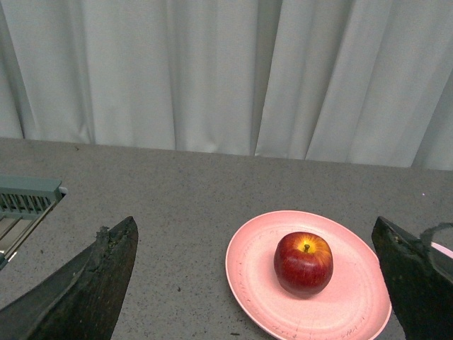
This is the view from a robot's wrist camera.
[request] Please say if the apple at pixel (302, 258) is on the left or right of the tool.
[reply] I'd say right.
[request] How much lateral travel brings the tool tip in line with the plate at pixel (351, 308) in mm?
[reply] From here, 157 mm to the right.
[request] vertical offset, wrist-cam image, gripper line to the plate at pixel (351, 308)
In mm, please.
[reply] 274 mm down.
[request] in my own camera frame should I move up or down so I'm pointing straight at the apple at pixel (302, 258)
[reply] Go down.
[request] How far ahead, along the approach direction, is the apple at pixel (302, 258) from the gripper fingers in mm?
[reply] Looks like 175 mm.
